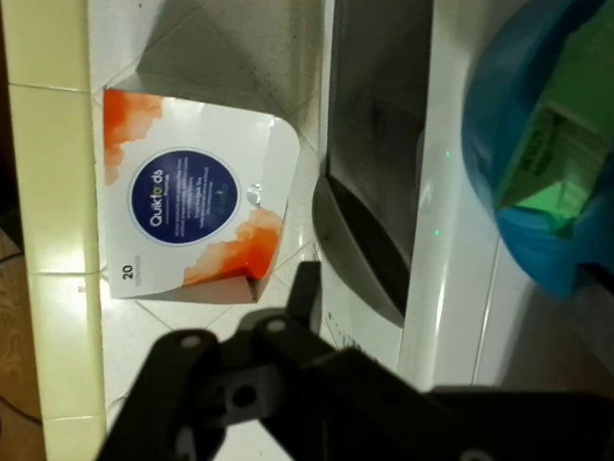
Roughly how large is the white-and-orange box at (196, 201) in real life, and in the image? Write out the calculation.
Real size ~ 13.5 cm
Opposite edges: (191, 301), (202, 101)
Size in pixels = sqrt((202 - 191)**2 + (301 - 101)**2) = 200 px
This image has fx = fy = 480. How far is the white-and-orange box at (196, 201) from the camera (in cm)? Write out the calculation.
Distance from the camera = focal length * real size / size in pixels = 480 * 13.5 / 200 = 32.4 cm
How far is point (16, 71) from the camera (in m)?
0.352
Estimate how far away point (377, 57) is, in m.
0.412
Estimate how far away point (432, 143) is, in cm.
20.6
